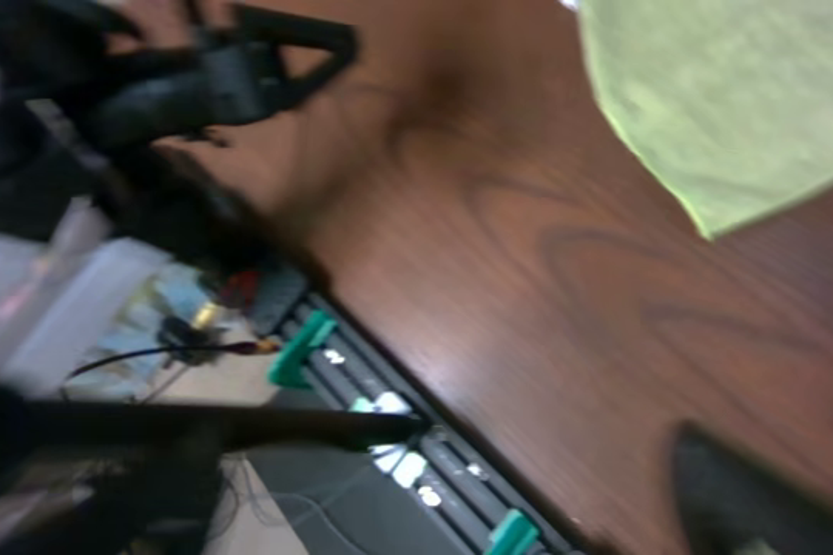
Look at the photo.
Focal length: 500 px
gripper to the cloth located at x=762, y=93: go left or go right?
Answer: right
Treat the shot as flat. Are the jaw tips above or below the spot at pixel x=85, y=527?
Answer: above
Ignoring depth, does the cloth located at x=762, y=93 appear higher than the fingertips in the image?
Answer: yes
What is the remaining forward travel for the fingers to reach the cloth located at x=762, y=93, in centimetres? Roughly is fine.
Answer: 34 cm
